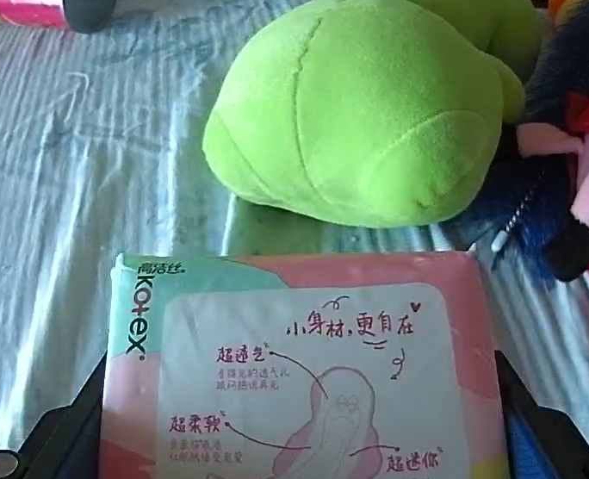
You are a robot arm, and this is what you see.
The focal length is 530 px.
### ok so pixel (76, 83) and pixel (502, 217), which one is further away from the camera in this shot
Pixel (76, 83) lies farther out.

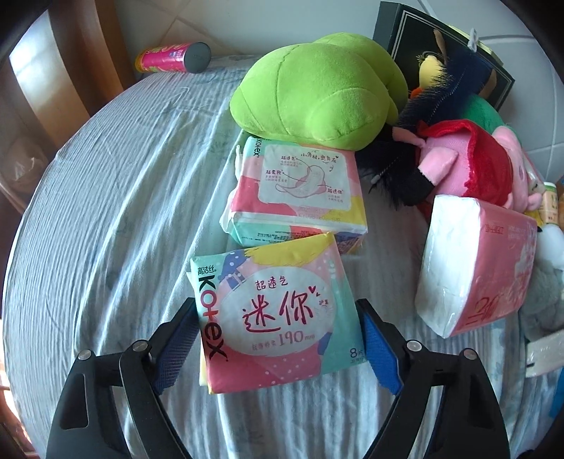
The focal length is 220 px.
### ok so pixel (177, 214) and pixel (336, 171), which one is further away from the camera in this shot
Pixel (177, 214) lies farther out.

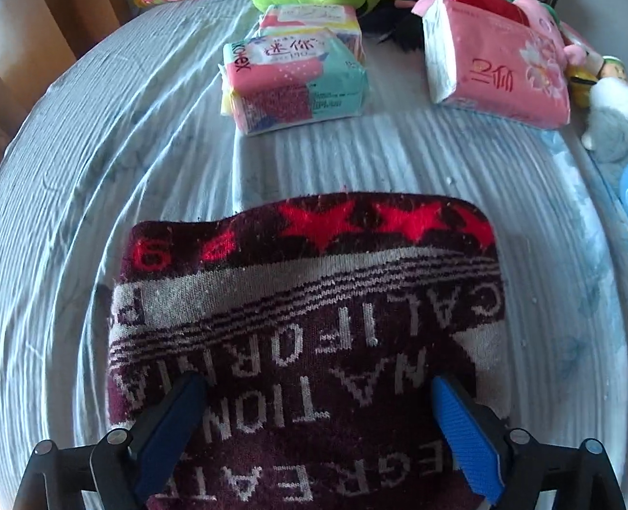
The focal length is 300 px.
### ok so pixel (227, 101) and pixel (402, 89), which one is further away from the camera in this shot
Pixel (402, 89) lies farther out.

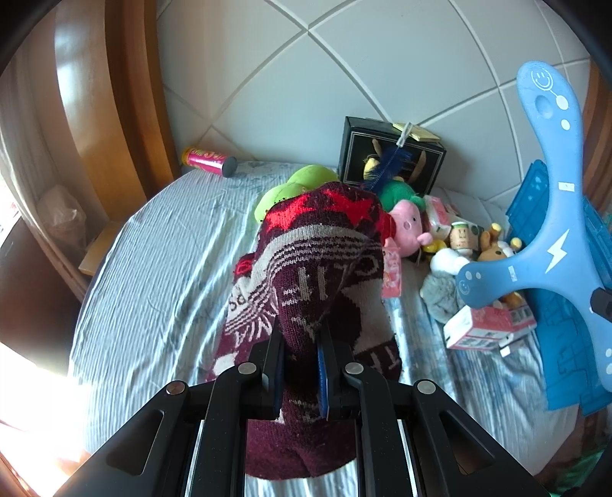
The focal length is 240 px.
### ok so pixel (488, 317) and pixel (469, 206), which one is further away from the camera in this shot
Pixel (469, 206) lies farther out.

